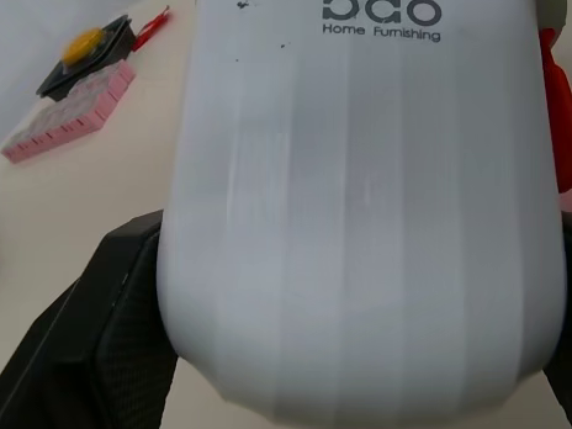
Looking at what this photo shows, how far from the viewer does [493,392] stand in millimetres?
64

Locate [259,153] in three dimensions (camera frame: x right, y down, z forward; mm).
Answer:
(-4, -9, 68)

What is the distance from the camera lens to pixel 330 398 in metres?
0.063

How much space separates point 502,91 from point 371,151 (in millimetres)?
23

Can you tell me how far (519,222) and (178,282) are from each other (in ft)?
0.158

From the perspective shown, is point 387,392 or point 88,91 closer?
point 387,392

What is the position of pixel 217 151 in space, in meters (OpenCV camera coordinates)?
(-0.010, -0.009, 0.070)

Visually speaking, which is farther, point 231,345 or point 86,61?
point 86,61

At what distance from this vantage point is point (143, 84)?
490 mm

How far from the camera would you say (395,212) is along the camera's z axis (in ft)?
0.210

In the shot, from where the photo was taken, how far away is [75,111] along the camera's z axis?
0.490m

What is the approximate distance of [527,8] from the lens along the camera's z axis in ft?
0.252

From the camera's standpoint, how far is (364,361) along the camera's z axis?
2.41 inches

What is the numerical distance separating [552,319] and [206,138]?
2.18 inches

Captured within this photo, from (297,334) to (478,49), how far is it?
0.165ft

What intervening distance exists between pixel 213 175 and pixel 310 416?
3.5 centimetres

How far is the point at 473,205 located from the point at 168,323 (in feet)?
0.153

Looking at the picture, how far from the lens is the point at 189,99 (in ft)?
0.251

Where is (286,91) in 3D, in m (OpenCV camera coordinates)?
(0.000, -0.018, 0.070)

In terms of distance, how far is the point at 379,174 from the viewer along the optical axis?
65 millimetres

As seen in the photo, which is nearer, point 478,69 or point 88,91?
point 478,69
